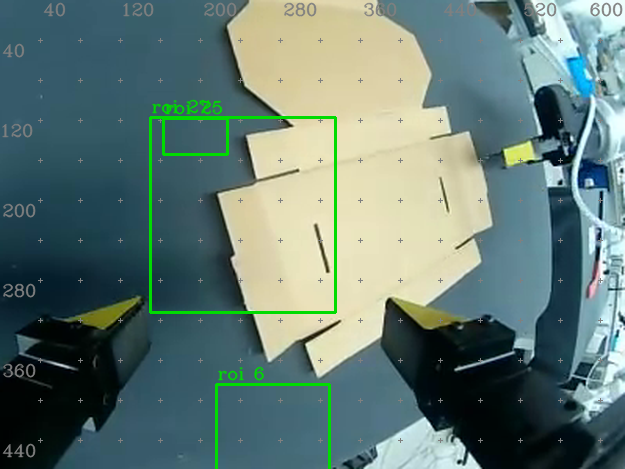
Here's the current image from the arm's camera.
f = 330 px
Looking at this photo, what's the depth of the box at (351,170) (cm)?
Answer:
31.1
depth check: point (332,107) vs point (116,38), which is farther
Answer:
point (332,107)
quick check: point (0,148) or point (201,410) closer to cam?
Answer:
point (0,148)
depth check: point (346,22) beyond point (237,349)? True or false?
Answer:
True.
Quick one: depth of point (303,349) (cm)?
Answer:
27.9
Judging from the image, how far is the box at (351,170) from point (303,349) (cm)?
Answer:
17.0
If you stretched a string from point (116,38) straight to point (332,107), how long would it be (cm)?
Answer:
20.8
